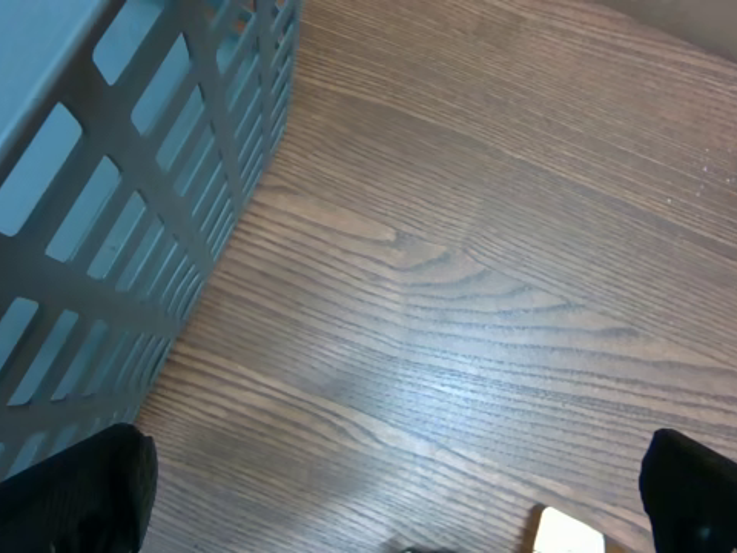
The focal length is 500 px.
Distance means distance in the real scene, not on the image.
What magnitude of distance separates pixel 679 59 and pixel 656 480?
1.429 ft

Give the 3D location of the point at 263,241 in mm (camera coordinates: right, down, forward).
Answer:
(-70, -23, 335)

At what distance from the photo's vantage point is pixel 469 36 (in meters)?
0.388

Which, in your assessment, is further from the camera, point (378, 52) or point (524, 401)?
point (378, 52)

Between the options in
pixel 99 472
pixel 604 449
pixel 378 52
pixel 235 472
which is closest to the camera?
pixel 99 472

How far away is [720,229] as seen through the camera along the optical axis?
1.223 feet

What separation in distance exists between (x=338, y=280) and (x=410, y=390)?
8.7 centimetres

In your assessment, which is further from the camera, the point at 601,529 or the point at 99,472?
the point at 601,529

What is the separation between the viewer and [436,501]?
31.1cm

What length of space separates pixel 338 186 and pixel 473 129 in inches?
4.40

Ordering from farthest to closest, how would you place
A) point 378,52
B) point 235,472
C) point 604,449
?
1. point 378,52
2. point 604,449
3. point 235,472

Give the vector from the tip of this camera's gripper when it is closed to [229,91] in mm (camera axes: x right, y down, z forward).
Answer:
(-53, -102, 90)

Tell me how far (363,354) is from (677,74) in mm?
347

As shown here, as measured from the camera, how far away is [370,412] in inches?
12.54

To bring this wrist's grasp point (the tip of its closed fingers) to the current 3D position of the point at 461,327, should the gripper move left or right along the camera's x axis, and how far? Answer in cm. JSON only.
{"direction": "right", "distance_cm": 6.0}

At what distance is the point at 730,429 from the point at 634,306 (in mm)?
108

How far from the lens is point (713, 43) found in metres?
0.405

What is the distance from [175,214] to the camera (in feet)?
0.618

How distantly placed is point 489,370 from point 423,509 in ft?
0.318

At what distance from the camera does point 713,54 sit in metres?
0.408

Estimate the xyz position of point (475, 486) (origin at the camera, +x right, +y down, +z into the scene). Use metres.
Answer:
(0.068, 0.134, 0.315)

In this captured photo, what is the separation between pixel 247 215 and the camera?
1.111ft

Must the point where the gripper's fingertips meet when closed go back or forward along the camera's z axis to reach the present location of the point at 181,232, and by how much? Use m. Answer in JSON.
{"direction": "forward", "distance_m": 0.110}

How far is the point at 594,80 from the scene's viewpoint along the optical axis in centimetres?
39.1

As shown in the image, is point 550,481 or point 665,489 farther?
point 550,481

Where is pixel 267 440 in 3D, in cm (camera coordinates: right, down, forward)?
(-6.2, 10.1, 30.9)

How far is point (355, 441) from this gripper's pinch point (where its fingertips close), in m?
0.230
